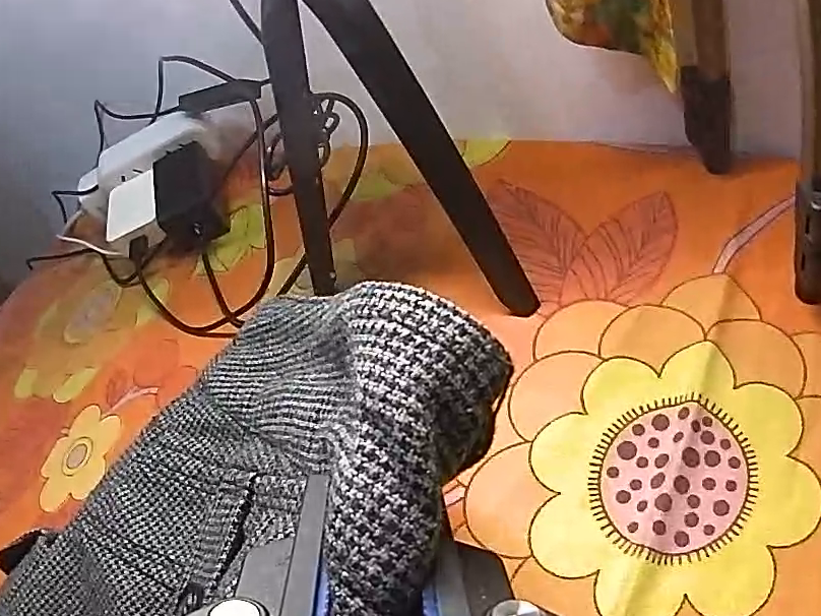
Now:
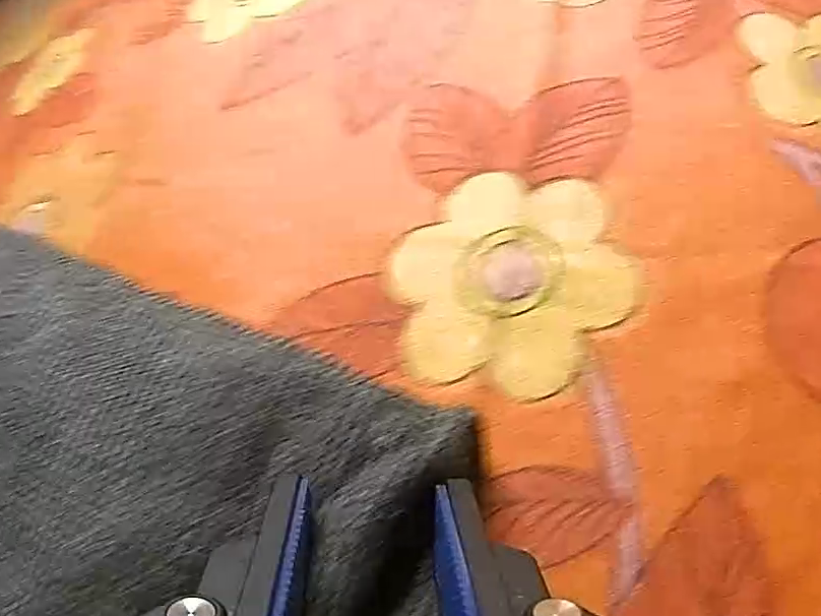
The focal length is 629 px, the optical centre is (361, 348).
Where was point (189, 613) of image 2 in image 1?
on the gripper
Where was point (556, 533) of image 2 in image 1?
out of view
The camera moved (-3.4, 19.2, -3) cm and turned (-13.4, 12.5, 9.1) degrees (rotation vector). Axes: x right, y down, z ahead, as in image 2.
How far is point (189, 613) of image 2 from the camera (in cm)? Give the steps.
Same point in image 1: it moves with the camera, so can't triangulate
Depth by eye ≈ 7.6 cm
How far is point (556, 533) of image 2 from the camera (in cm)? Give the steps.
Same point in image 1: out of view, so can't triangulate
Depth by eye ≈ 13.2 cm
